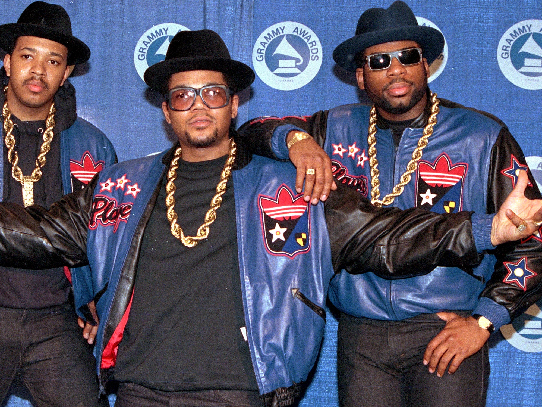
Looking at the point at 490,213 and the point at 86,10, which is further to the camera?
the point at 86,10

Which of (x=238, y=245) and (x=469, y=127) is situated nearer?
(x=238, y=245)

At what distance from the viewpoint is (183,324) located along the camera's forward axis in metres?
2.49

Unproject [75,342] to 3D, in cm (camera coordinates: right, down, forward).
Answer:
(-93, 66, 317)

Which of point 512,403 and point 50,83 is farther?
point 512,403

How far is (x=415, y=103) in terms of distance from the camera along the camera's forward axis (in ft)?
10.3

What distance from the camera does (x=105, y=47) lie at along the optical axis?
4.04 m

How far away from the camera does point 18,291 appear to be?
3044mm

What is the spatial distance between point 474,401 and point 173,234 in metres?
1.38

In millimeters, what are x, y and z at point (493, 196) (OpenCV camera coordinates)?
(955, -30, 2983)

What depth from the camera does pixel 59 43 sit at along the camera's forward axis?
10.9 ft

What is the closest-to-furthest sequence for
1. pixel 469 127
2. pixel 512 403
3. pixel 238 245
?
pixel 238 245, pixel 469 127, pixel 512 403

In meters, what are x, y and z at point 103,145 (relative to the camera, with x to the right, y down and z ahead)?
(-0.88, -0.31, 3.52)

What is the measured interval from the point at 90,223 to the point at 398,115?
148 cm

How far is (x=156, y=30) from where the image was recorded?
13.3 feet

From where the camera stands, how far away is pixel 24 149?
130 inches

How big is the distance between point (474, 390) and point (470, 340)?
0.21 m

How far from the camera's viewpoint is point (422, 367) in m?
2.82

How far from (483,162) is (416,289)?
648 mm

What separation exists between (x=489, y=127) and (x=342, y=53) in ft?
2.51

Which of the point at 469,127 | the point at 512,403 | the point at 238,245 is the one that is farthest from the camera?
the point at 512,403

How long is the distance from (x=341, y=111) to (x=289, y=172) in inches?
27.4

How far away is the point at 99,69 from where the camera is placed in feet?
13.3
